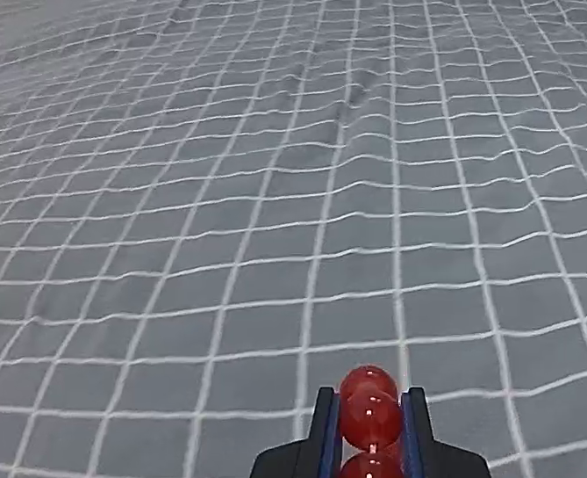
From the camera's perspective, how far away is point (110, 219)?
41.1cm

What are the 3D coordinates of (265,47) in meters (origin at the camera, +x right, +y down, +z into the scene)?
(-0.040, -0.241, 0.655)

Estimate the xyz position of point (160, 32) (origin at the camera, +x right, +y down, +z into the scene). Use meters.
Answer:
(-0.213, -0.318, 0.778)

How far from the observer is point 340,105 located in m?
0.503

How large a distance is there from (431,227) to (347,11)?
0.489 m

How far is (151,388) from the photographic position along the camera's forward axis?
268 millimetres

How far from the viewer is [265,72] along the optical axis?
59.8 centimetres

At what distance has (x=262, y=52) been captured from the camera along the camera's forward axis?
64.6 centimetres

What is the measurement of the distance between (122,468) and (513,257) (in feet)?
0.811

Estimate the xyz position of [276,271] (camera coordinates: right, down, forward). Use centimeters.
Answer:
(-1.0, 1.9, 32.9)

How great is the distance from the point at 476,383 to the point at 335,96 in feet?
1.170

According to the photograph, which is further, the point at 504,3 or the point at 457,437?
the point at 504,3

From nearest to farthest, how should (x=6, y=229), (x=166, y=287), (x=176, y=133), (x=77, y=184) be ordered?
(x=166, y=287)
(x=6, y=229)
(x=77, y=184)
(x=176, y=133)

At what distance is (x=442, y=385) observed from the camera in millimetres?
242

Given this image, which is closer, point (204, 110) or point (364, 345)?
point (364, 345)

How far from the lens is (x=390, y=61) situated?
0.579 meters

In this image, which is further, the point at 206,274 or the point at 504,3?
the point at 504,3

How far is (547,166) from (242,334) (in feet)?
0.850

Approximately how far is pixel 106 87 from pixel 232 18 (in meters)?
0.228

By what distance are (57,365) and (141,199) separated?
17.0 centimetres

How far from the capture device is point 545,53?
552mm

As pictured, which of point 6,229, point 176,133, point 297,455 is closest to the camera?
point 297,455

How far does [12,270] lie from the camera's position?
37.9 cm
